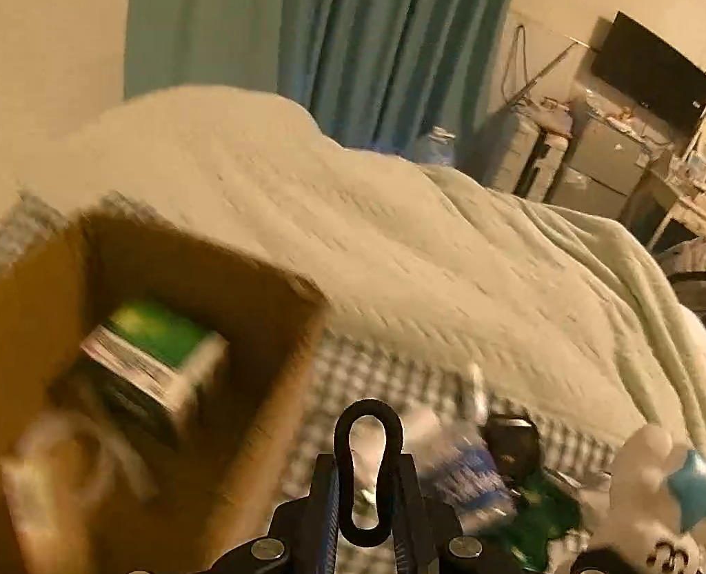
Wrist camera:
Distance of the spot at (263, 24) from the lens? Give it in cm.
Answer: About 137 centimetres from the camera.
Judging from the image, how far is the spot at (263, 24) from the spot at (520, 528)? Give it in cm.
Answer: Just about 169 centimetres.
how far away is the spot at (284, 557) from the camera in this shot
Give it in cm.
Answer: The camera is 7 centimetres from the spot at (284, 557).
i need the depth for the spot at (270, 34)
Give it in cm.
Answer: I'd estimate 143 centimetres.
Who is nearer to the camera, the spot at (684, 571) or the spot at (585, 101)?
Answer: The spot at (684, 571), by the look of it.
Range to the spot at (256, 349)? Give it in cm.
Answer: Roughly 32 centimetres.
Report the depth value at the spot at (520, 528). Give it in cm.
Answer: It's roughly 29 centimetres from the lens.
